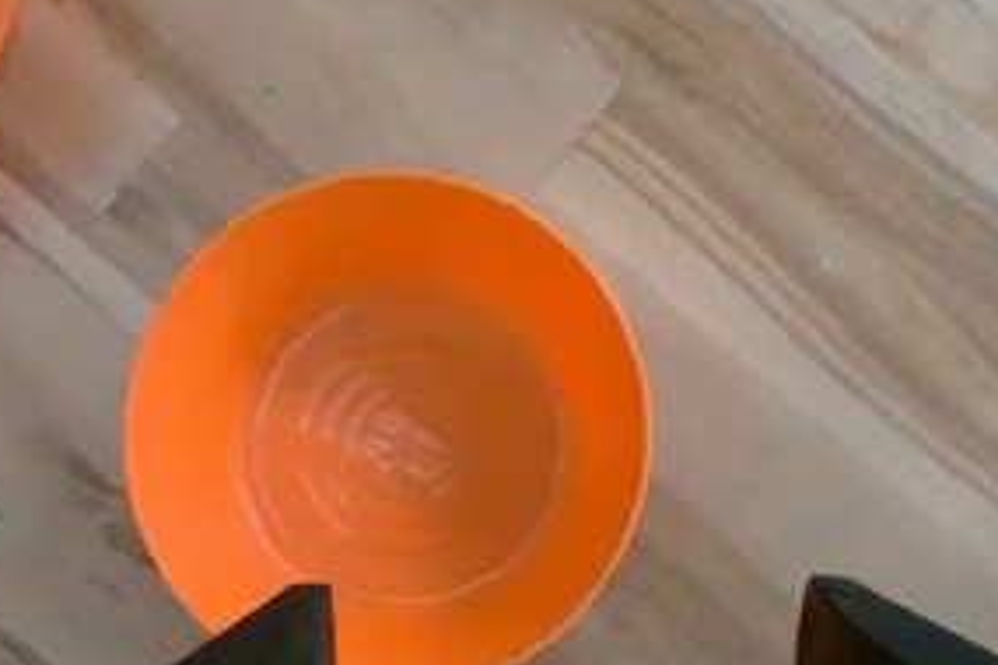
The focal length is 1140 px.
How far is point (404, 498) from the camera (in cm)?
29.8
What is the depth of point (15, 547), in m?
0.310
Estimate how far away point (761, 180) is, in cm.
30.4
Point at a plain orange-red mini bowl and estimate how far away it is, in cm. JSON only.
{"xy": [386, 411], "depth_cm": 30.0}
